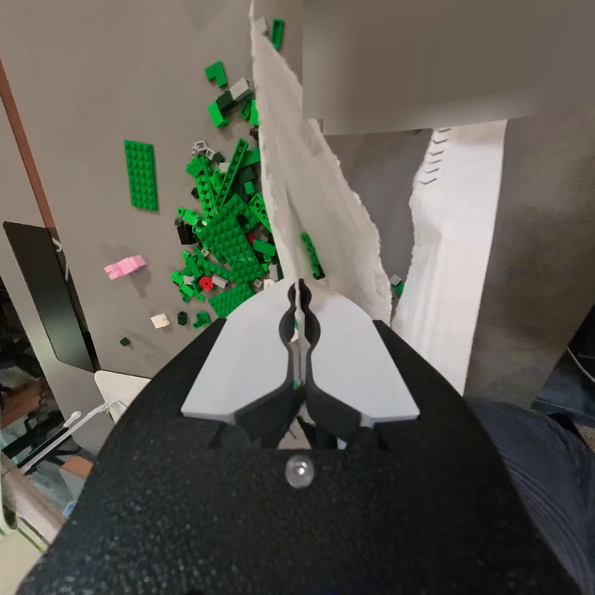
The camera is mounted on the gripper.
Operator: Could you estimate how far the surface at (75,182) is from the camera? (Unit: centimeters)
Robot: 29.8 cm
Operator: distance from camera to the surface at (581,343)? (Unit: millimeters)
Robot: 279 mm
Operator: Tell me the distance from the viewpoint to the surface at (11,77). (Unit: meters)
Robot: 0.269 m
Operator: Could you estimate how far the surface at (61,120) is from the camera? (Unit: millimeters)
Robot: 271 mm
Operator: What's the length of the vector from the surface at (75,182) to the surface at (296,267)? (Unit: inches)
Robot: 13.5 in
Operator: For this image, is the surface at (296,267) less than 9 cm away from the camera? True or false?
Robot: false
